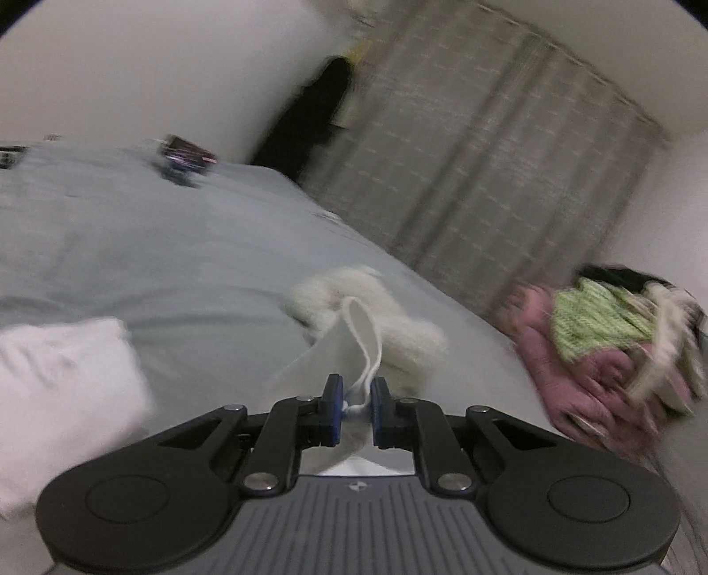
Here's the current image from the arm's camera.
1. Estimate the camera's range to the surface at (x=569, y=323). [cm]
Around 100.2 cm
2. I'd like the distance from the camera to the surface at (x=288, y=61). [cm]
Around 169.4 cm
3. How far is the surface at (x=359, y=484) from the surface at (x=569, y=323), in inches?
Around 47.6 in
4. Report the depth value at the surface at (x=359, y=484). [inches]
Around 2.4 in
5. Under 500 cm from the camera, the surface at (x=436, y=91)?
Yes
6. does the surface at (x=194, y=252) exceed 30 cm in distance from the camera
Yes
